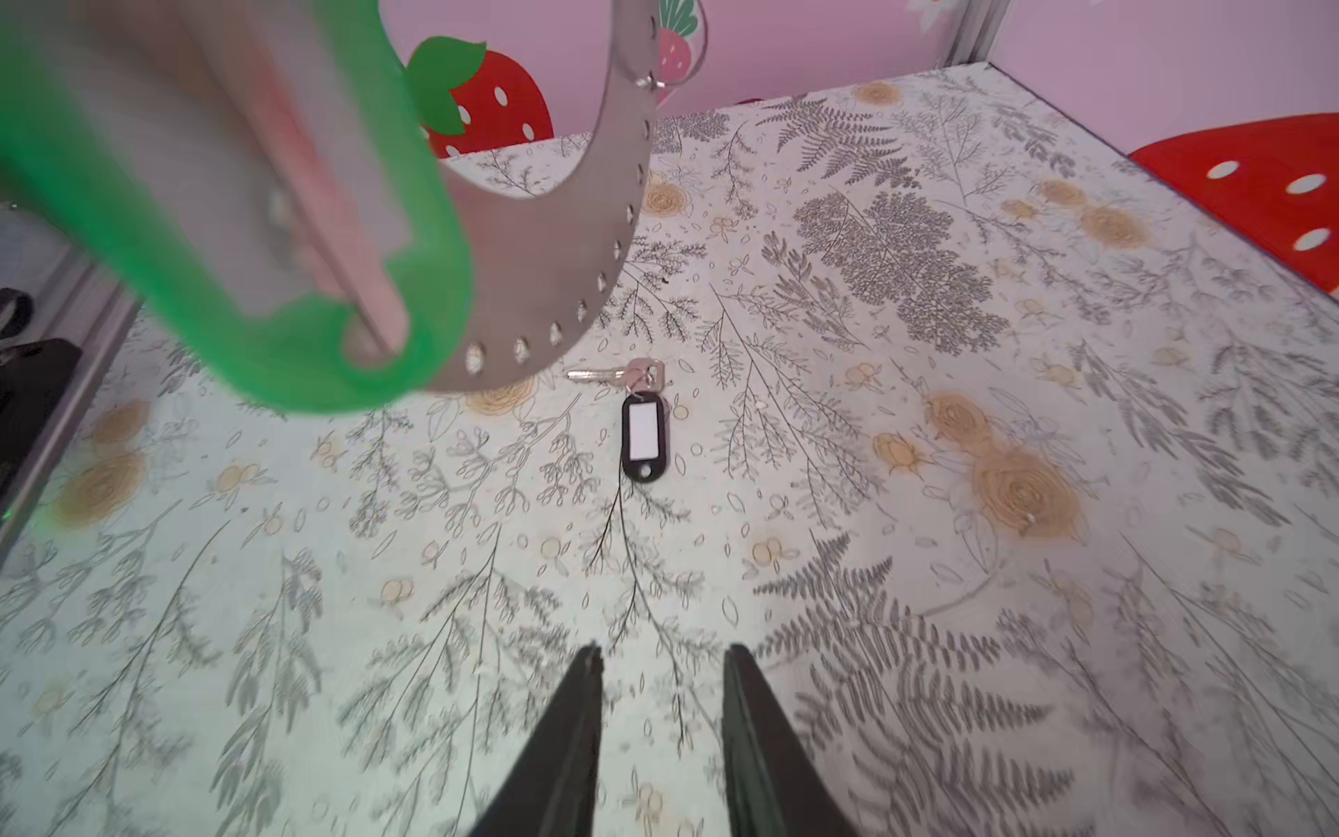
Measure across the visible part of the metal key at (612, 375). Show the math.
Actual span ≈ 5.5 cm
Edge pixels: (565, 375), (664, 375)
Apparent span = 664 - 565 = 99 px
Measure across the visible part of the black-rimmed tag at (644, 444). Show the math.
Actual span ≈ 4.6 cm
Edge pixels: (644, 391), (644, 481)
Apparent span = 481 - 391 = 90 px
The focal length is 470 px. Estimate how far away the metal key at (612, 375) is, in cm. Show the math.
Distance from the camera = focal length × actual span / apparent span = 470 × 5.5 / 99 = 26.1 cm
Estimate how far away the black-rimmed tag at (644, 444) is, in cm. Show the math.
Distance from the camera = focal length × actual span / apparent span = 470 × 4.6 / 90 = 24.0 cm
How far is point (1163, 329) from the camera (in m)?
0.262
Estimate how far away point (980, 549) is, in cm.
20.2
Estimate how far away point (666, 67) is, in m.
0.445
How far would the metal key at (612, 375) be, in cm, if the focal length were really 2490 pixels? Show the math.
Distance from the camera = focal length × actual span / apparent span = 2490 × 5.5 / 99 = 138.3 cm
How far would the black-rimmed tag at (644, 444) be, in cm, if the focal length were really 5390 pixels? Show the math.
Distance from the camera = focal length × actual span / apparent span = 5390 × 4.6 / 90 = 275.5 cm
